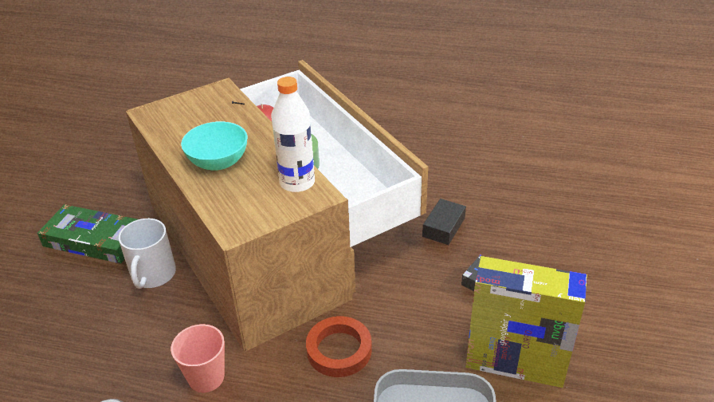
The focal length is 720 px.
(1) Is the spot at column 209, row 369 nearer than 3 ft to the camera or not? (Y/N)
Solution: N
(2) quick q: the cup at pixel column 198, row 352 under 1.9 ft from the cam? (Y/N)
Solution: N
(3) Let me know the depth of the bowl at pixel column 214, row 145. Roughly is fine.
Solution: 4 ft.
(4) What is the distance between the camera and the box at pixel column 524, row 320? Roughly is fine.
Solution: 4 ft, roughly.
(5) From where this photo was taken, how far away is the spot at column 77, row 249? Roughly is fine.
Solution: I'd say 5 ft.
